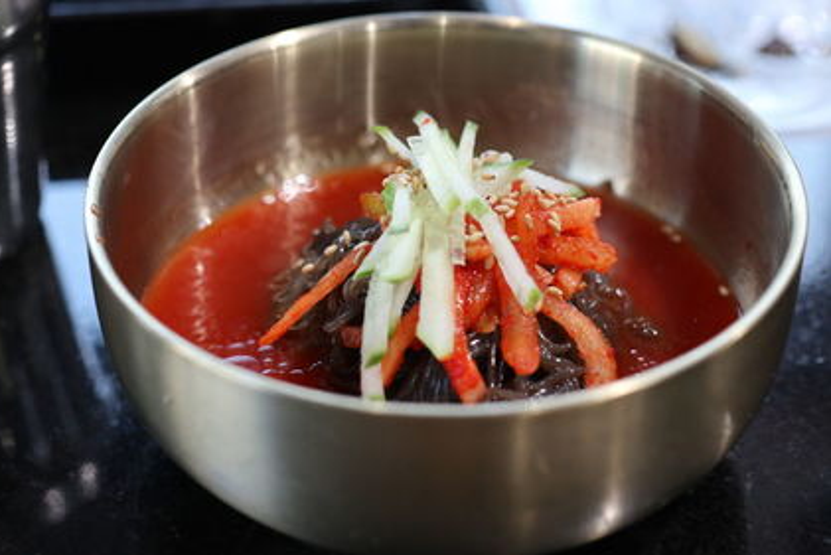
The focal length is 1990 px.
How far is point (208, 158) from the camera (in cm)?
65.0
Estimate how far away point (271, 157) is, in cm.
67.1
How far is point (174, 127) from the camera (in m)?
0.621
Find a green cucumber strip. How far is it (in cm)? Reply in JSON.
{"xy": [437, 291], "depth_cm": 52.1}
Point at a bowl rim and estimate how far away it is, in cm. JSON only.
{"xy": [453, 409], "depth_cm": 46.5}
